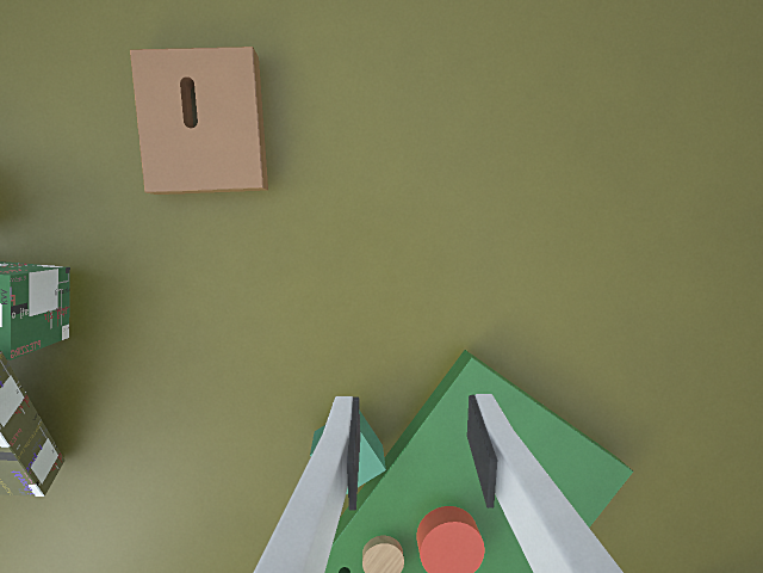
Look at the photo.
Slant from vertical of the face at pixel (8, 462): 58°
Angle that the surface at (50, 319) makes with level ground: 90°
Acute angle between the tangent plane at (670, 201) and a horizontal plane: 0°
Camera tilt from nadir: 8°
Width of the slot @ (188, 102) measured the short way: 0.7cm
